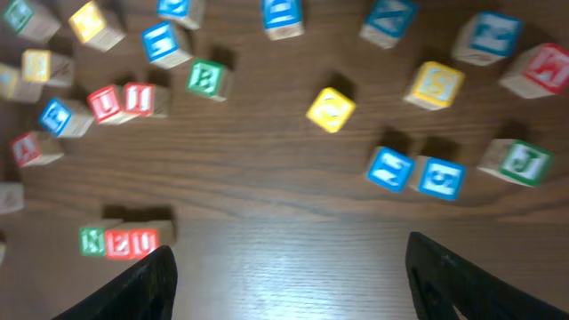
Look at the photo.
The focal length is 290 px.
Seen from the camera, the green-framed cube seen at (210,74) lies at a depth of 265 mm.
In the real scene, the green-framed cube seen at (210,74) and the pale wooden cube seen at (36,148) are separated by 210 mm, point to point.
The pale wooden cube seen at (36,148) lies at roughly 304 mm from the camera.
